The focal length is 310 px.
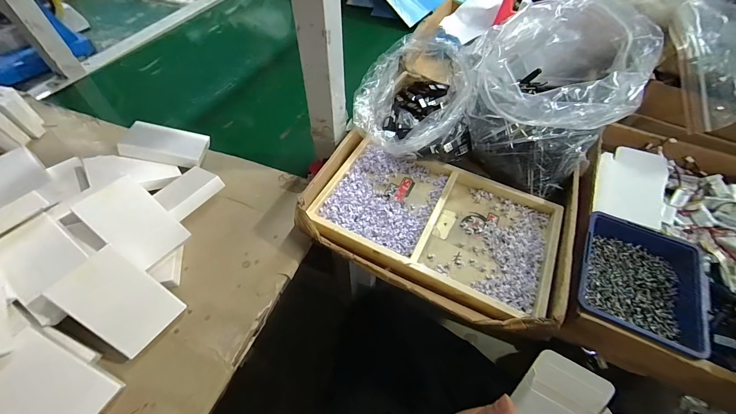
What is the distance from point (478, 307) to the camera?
37.2 centimetres

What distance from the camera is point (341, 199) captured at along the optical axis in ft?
1.502

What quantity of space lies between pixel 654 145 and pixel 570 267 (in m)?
0.312

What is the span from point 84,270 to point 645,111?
81.8 centimetres

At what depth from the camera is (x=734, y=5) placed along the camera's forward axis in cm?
46.7

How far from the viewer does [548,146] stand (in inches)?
16.98

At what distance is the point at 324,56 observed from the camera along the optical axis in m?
0.373

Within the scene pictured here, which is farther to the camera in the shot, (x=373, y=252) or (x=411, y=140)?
(x=411, y=140)

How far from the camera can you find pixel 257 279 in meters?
0.409

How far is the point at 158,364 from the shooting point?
35.1cm

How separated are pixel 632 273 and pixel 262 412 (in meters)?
0.956

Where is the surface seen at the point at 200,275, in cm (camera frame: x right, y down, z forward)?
(-22.3, 9.2, 41.3)

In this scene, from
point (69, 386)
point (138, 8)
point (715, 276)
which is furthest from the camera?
point (138, 8)

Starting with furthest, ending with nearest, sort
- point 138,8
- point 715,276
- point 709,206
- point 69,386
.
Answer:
point 138,8
point 709,206
point 715,276
point 69,386

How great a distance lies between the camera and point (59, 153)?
551 mm

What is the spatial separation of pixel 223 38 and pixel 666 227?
1010mm

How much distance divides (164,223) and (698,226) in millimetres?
726

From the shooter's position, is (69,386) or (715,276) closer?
(69,386)

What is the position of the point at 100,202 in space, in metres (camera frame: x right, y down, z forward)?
(-0.320, -0.005, 0.371)

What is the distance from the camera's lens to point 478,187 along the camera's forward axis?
0.488m

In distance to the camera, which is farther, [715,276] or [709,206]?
[709,206]

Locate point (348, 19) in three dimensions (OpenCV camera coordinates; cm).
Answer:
(-5.8, -55.3, 91.6)

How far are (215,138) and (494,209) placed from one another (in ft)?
1.700
